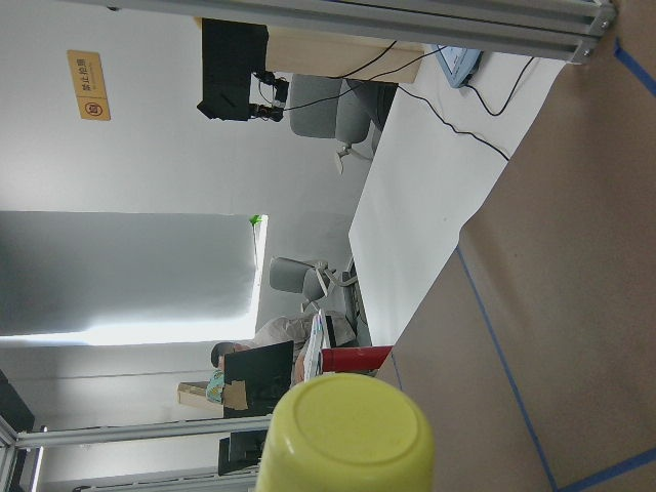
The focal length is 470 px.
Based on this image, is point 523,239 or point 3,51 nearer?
point 523,239

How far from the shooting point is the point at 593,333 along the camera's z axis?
0.53m

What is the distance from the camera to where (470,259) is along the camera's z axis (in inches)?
30.83

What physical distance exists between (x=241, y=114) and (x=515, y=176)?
2.626 ft

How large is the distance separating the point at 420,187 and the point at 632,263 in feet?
2.49

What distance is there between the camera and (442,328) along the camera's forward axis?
88.6 cm

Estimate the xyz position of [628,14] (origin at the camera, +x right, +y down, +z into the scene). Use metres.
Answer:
(0.307, -0.236, 0.483)

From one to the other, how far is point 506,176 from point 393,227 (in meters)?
0.71

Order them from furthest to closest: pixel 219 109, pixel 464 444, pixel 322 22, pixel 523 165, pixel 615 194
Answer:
1. pixel 219 109
2. pixel 464 444
3. pixel 523 165
4. pixel 615 194
5. pixel 322 22

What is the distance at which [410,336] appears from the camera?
3.375ft

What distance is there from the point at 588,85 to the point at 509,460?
515 millimetres

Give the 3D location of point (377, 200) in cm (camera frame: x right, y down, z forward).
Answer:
(15.6, -14.2, 152.9)

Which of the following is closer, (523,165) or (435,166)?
(523,165)

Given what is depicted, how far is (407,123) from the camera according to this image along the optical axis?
130.2 cm

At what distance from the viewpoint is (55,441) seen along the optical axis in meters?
1.26

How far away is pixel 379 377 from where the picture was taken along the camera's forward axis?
1.21 m

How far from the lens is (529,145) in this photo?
0.64 metres

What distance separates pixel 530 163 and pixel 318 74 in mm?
719

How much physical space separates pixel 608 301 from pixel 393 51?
2.880 ft

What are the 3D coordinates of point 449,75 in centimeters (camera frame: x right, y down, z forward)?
(25.7, -36.2, 101.3)

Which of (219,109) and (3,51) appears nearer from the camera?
(219,109)

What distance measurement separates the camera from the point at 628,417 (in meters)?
0.49

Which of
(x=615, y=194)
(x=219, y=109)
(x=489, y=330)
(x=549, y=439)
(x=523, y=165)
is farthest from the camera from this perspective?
(x=219, y=109)
